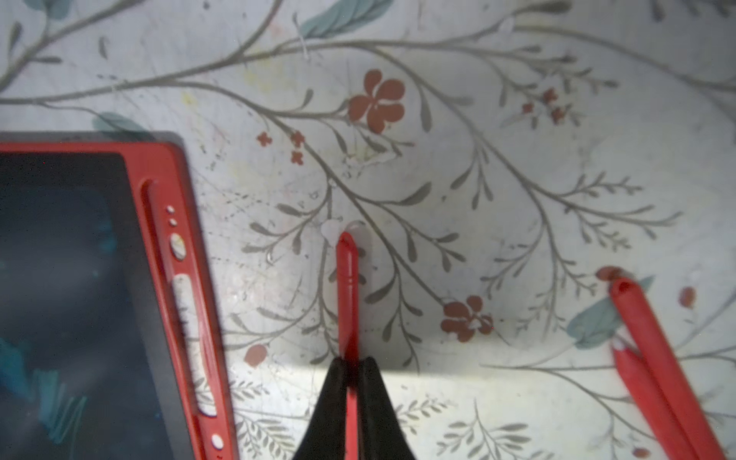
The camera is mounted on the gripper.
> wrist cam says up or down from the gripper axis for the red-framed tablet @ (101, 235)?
Go up to aim at the red-framed tablet @ (101, 235).
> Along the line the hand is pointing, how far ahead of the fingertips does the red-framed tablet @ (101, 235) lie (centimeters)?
0.8 centimeters in the pointing direction.
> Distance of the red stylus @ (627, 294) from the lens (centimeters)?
About 8.6 centimeters from the camera.
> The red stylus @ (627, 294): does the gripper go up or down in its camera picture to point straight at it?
Up from the camera's view.
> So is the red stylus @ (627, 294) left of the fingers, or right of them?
That's right.
